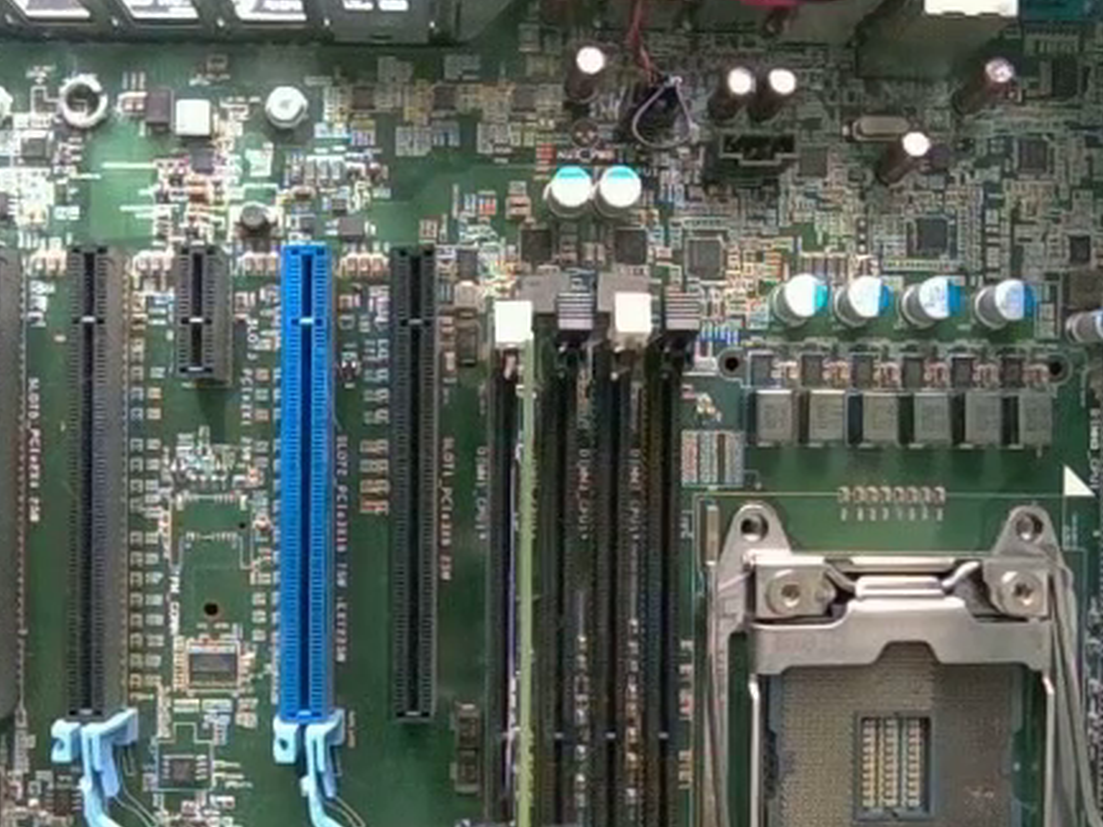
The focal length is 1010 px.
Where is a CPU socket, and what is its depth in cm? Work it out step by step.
Location: (892, 713)
Endpoints: (703, 760), (1086, 760)
Apparent size = 1086 - 703 = 383 px
Physical size ~ 7.8 cm
Distance from the camera = focal length * physical size / apparent size = 1010 * 7.8 / 383 = 20.6 cm
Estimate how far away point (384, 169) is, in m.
0.200
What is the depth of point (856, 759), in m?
0.199
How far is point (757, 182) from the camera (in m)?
0.202
